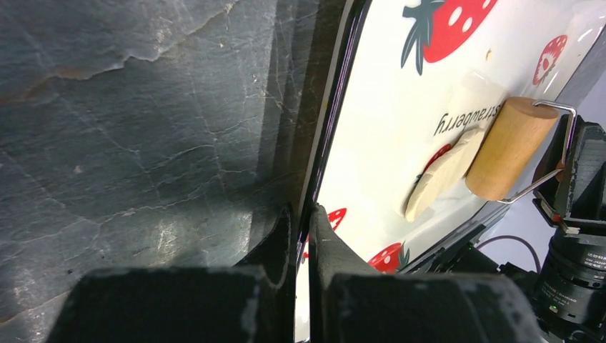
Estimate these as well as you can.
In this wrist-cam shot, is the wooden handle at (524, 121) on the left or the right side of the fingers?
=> Right, as far as I can tell.
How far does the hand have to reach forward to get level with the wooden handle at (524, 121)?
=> About 10.7 cm, forward only.
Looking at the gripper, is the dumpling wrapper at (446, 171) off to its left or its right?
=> For the dumpling wrapper at (446, 171), it's right.
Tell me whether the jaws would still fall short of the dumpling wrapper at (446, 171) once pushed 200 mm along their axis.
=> No
